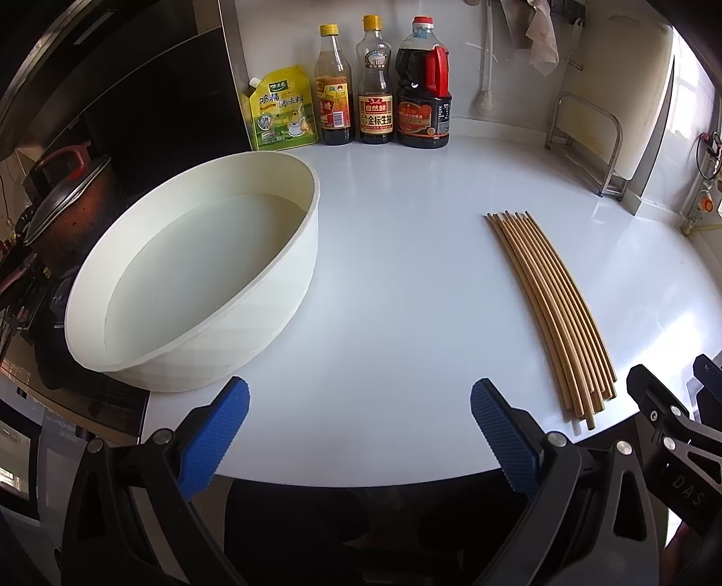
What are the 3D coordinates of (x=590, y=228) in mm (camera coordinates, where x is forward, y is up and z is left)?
(294, 111, -341)

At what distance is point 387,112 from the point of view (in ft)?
1.33

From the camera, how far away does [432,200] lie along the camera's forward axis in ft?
1.07

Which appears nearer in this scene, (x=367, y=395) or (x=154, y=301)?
(x=367, y=395)

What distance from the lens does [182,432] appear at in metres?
0.07

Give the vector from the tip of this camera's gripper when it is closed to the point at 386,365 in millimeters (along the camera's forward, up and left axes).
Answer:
(69, -12, -20)

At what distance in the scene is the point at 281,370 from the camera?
0.659 ft

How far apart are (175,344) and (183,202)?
27.8 cm

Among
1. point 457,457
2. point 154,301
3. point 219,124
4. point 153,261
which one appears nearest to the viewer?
point 457,457

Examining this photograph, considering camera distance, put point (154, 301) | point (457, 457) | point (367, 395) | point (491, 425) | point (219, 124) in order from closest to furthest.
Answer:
1. point (491, 425)
2. point (457, 457)
3. point (367, 395)
4. point (154, 301)
5. point (219, 124)

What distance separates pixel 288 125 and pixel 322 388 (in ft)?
1.63

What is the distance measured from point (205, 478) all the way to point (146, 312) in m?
0.23

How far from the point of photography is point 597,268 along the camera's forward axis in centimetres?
24.6

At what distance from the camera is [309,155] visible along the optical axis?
1.467 ft

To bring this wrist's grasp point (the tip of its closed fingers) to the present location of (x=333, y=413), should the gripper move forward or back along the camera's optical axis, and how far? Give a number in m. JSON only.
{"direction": "forward", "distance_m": 0.049}

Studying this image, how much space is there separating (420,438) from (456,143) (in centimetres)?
52.9

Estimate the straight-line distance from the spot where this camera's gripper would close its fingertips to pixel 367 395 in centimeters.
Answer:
6.3

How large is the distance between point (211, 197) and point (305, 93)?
295 millimetres

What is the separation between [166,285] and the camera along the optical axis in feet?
0.76

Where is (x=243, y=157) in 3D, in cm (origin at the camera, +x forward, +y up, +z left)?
(28.4, 17.9, 14.3)

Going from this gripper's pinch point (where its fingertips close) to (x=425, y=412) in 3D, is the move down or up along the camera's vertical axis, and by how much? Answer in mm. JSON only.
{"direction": "down", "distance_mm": 41}

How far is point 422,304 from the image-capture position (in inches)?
9.07

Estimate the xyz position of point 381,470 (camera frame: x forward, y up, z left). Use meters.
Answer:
(0.153, -0.108, -0.014)

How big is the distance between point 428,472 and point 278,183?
32.1 centimetres

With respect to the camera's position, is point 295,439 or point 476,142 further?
point 476,142

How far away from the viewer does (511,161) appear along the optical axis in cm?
41.6
